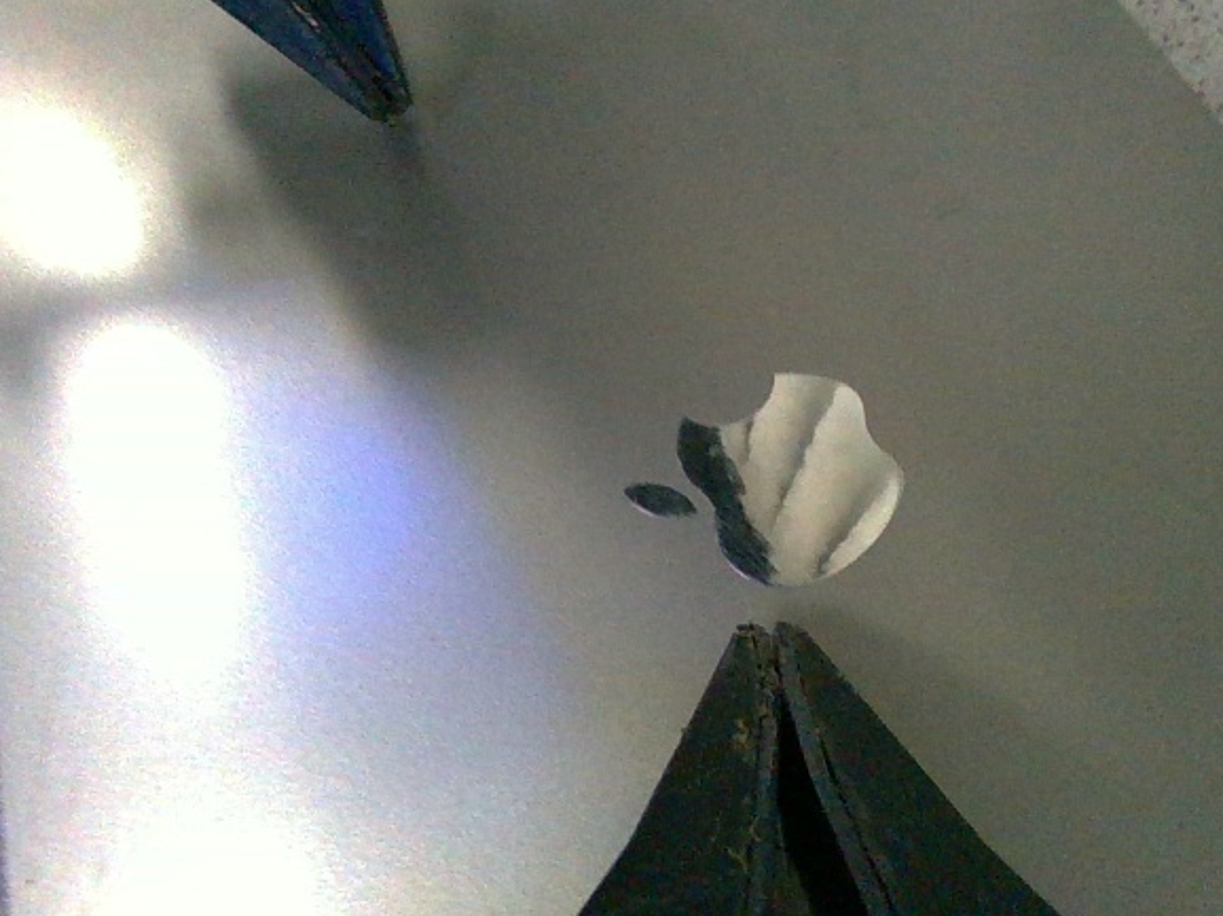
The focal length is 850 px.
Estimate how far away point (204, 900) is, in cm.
8.9
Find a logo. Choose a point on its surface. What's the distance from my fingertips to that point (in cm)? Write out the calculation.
Where the fingertips would meet: at (744, 651), depth ≈ 10.0 cm
Logo: at (773, 521), depth ≈ 11.2 cm
Ahead = object depth - fingertip depth = 11.2 - 10.0 = 1.2 cm
Right of the fingertips ≈ 0.5 cm
Down from the fingertips ≈ -1.5 cm
Straight-line distance = √(ahead² + right² + down²) = √(1.2² + 0.5² + (-1.5)²) = 2.0 cm
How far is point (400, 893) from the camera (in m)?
0.090
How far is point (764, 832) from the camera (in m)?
0.069
